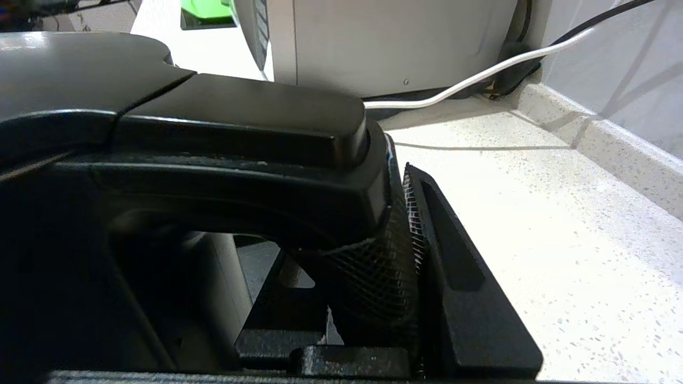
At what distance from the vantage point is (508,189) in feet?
1.255

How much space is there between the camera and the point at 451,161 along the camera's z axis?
0.421m

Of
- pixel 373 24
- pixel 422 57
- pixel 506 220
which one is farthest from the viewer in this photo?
pixel 422 57

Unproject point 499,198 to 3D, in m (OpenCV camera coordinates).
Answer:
(0.169, 0.006, 0.371)

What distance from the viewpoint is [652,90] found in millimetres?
364

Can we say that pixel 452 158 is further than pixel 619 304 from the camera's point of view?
Yes

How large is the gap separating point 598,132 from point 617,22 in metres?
0.122

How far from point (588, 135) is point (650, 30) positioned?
120 millimetres

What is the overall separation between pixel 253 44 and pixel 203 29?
12.09 inches

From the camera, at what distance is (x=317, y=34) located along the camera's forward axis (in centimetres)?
38.9

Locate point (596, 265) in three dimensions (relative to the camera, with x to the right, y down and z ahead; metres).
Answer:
(0.225, 0.064, 0.302)

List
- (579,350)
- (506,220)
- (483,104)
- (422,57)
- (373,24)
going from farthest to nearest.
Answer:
(483,104), (422,57), (373,24), (506,220), (579,350)

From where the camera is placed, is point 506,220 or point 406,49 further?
point 406,49

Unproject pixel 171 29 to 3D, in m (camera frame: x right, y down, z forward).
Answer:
(-0.342, -0.326, 0.684)

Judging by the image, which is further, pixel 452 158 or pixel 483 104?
pixel 483 104

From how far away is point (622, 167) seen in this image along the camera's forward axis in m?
0.390

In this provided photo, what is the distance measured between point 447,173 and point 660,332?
0.226 metres

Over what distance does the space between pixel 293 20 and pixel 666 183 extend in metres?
0.425

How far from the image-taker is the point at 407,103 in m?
0.421

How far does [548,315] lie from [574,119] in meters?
0.293

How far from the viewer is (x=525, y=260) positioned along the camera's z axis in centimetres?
30.8

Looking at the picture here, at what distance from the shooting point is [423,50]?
452 millimetres

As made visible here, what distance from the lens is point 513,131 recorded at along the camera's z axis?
0.479 meters
